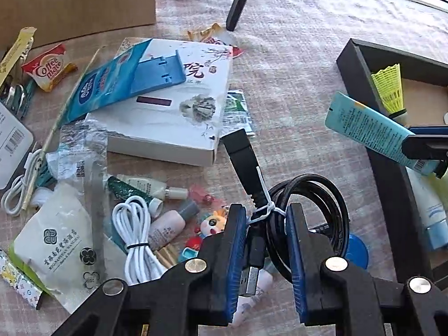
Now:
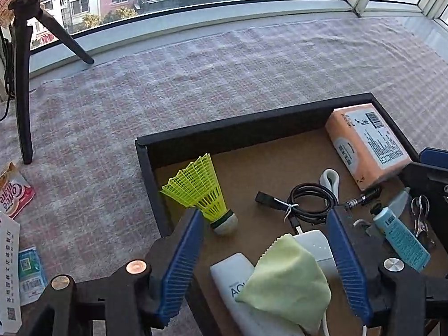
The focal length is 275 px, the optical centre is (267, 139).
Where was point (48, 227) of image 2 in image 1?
[255, 80]
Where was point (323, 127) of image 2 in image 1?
[446, 86]
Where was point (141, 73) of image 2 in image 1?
[324, 2]
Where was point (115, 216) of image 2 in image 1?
[318, 89]
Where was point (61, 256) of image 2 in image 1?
[268, 105]
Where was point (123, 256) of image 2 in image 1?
[326, 119]
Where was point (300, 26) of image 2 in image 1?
[424, 13]
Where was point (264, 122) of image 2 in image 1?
[421, 63]
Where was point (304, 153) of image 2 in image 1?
[435, 97]
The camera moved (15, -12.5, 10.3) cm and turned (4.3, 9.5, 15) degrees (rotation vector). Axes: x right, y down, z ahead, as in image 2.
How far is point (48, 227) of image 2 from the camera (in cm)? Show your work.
In image 1: (255, 80)
Lens distortion: too large to triangulate
Depth ≈ 20.9 cm
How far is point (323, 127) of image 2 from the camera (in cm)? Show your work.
In image 1: (446, 86)
Lens distortion: too large to triangulate
Depth ≈ 39.6 cm
